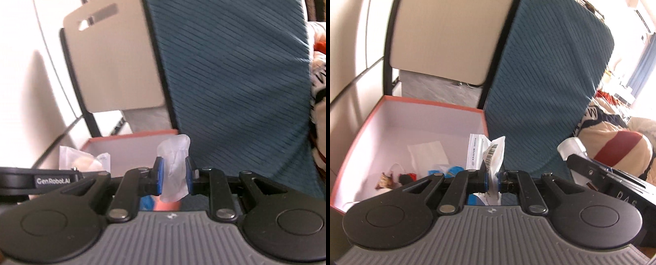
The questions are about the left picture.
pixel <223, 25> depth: 32.8 centimetres
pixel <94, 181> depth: 8.4 centimetres
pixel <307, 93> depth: 33.4 centimetres
